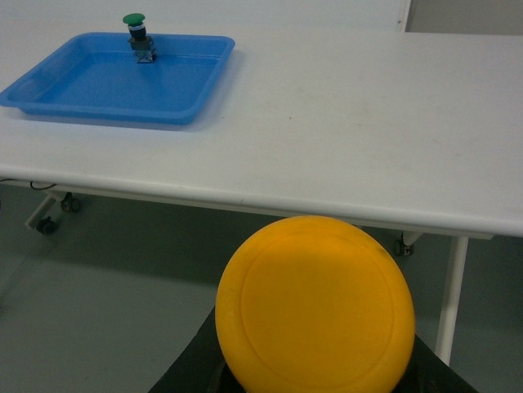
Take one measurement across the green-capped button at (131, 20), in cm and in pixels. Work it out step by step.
True size ≈ 3.7 cm
Endpoints: (122, 20), (143, 20)
Size in pixels = 143 - 122 = 21 px
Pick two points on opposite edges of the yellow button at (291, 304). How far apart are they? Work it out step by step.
True size ≈ 4.0 cm
Endpoints: (216, 304), (412, 304)
Size in pixels = 412 - 216 = 196 px
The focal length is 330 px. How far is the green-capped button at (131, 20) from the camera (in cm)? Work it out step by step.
Depth = focal length · true size / size in pixels = 330 · 3.7 / 21 = 58.1 cm
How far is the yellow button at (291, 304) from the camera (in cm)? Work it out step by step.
Depth = focal length · true size / size in pixels = 330 · 4.0 / 196 = 6.7 cm
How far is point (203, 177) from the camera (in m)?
0.41
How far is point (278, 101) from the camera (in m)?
0.52
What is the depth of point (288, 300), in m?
0.07
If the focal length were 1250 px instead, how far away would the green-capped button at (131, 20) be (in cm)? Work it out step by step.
Depth = focal length · true size / size in pixels = 1250 · 3.7 / 21 = 220.2 cm
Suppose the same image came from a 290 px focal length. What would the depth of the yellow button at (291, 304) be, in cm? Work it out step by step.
Depth = focal length · true size / size in pixels = 290 · 4.0 / 196 = 5.9 cm
